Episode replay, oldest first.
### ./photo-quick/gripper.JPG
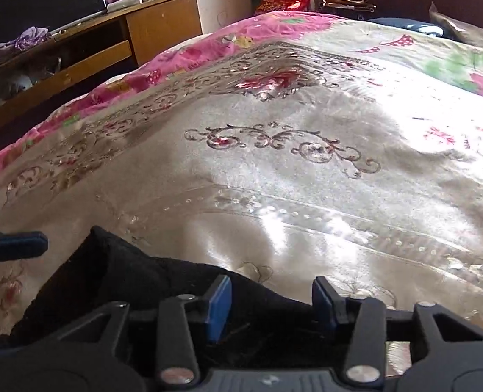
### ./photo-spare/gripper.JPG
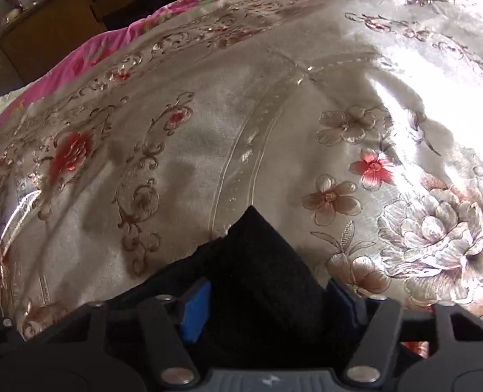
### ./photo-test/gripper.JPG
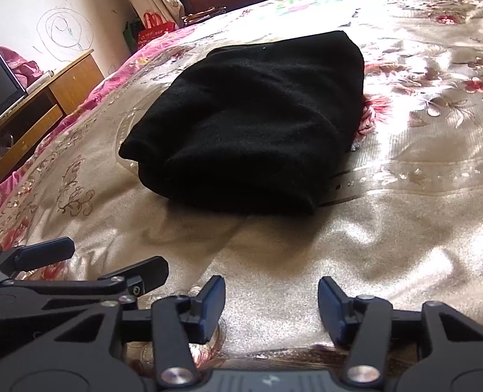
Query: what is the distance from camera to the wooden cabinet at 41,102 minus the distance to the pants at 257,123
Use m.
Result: 1.015 m.
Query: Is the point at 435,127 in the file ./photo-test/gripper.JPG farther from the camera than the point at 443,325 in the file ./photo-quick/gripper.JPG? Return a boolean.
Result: True
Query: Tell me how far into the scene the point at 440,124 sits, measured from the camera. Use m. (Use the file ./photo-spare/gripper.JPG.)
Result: 0.244 m.
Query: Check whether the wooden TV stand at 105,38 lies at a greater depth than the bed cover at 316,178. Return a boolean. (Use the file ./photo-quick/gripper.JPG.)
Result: True
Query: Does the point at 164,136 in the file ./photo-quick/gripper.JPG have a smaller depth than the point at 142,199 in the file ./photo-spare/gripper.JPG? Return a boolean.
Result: False
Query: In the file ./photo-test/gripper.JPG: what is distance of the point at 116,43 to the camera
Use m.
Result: 2.213 m.
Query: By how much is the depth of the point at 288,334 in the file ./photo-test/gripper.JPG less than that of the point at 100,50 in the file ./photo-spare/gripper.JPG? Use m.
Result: 0.390 m.
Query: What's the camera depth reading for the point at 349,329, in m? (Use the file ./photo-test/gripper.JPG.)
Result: 0.083 m.
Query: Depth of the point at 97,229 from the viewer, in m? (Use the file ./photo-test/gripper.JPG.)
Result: 0.329 m.
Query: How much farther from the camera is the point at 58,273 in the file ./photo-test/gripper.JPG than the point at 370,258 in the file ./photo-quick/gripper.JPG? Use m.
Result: 0.064 m.
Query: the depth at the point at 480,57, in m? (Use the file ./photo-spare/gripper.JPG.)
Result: 0.283 m.
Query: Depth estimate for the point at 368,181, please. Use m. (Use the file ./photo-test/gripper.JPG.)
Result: 0.216 m.
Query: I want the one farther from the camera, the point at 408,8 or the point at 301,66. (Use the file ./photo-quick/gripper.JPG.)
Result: The point at 408,8.
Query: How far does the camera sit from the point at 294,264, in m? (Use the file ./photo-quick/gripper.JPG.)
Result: 0.223 m.
